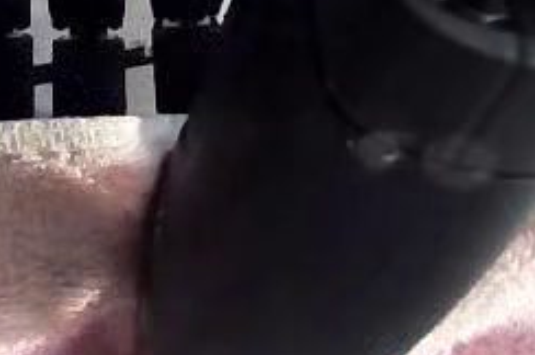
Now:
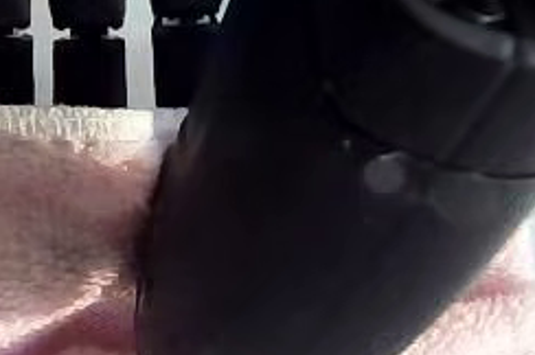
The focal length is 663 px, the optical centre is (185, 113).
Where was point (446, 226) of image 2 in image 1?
on the gripper
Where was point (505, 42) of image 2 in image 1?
on the gripper
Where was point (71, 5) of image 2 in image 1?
on the gripper
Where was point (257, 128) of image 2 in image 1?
on the gripper
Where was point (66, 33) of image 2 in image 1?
on the gripper
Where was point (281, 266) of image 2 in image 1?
on the gripper
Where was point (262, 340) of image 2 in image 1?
on the gripper
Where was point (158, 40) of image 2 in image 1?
on the gripper
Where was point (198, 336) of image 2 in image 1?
on the gripper
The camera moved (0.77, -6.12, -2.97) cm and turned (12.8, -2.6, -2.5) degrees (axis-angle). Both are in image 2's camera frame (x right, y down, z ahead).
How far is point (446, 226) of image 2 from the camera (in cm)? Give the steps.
In image 1: it moves with the camera, so can't triangulate
Estimated depth ≈ 6.6 cm
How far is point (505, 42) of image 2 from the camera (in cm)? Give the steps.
In image 1: it moves with the camera, so can't triangulate
Estimated depth ≈ 5.1 cm
